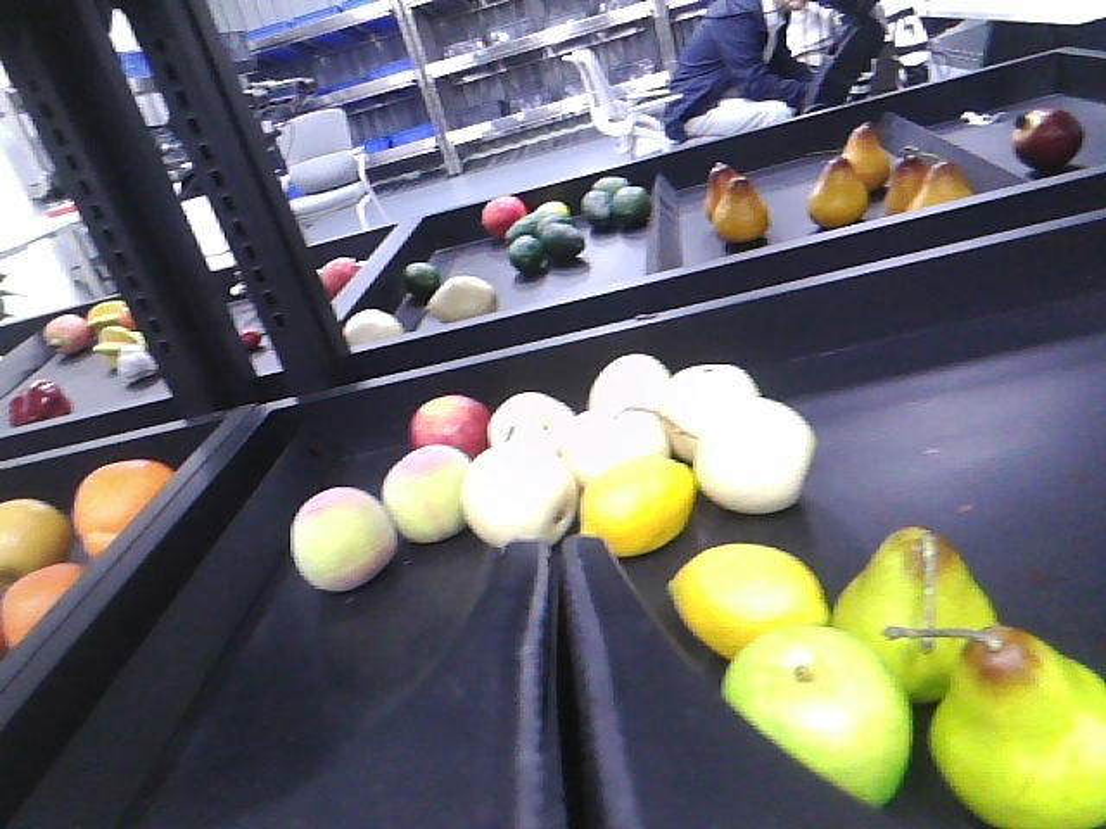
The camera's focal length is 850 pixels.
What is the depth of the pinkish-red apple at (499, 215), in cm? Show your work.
Real size ≈ 8.0 cm
Opposite edges: (486, 230), (516, 197)
Size in the image = √((516 - 486)² + (230 - 197)²) = 45 px
Depth = focal length × real size / size in the image = 850 × 8.0 / 45 = 151.1 cm
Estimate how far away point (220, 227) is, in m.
0.829
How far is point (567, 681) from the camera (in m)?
0.103
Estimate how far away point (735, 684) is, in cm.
39.0
